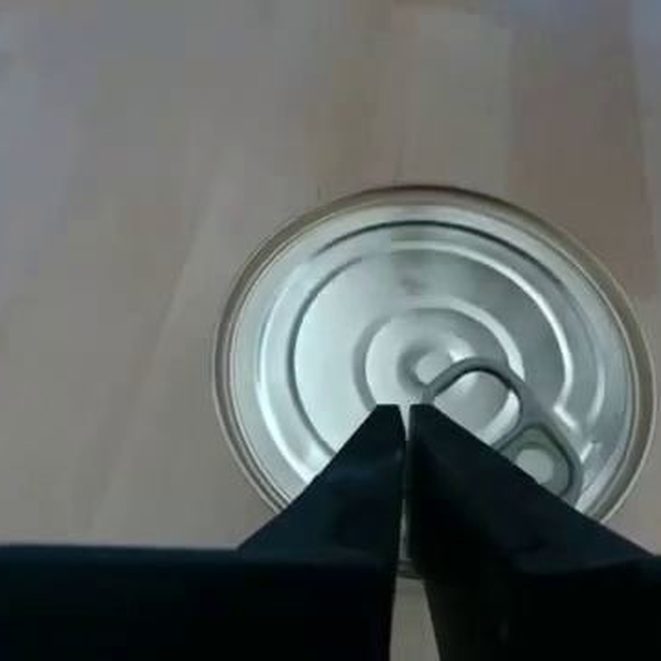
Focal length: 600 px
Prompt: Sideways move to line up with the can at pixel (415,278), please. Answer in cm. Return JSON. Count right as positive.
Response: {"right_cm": 0.7}

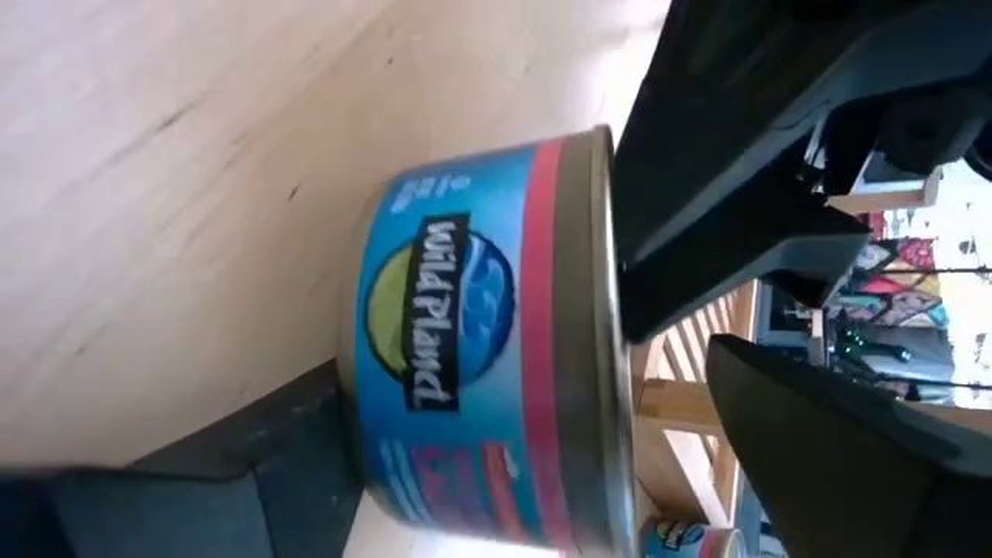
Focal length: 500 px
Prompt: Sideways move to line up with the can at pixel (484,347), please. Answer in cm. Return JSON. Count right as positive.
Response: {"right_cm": -1.2}

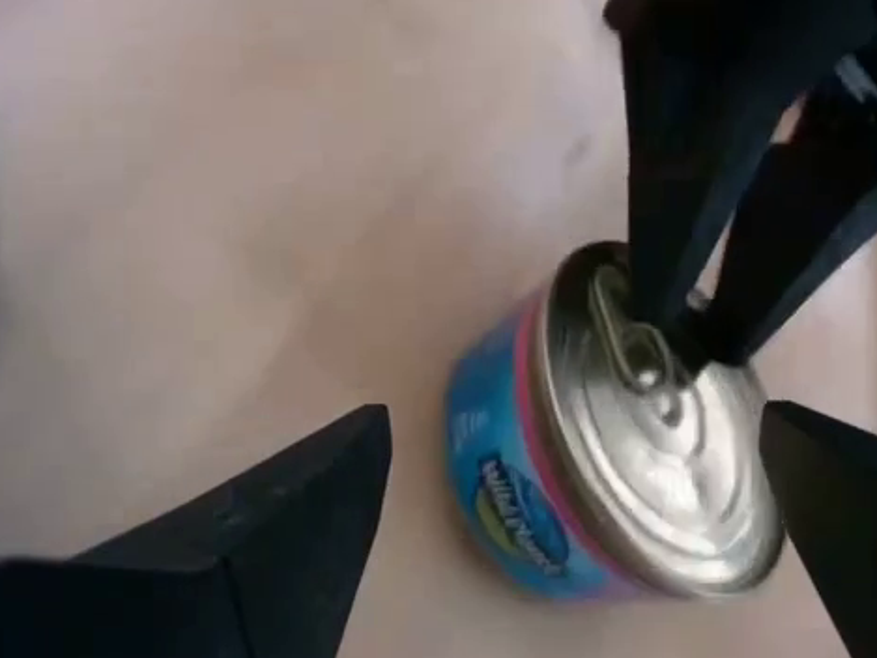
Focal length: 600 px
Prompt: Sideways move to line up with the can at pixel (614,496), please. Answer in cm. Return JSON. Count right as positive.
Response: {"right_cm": 0.9}

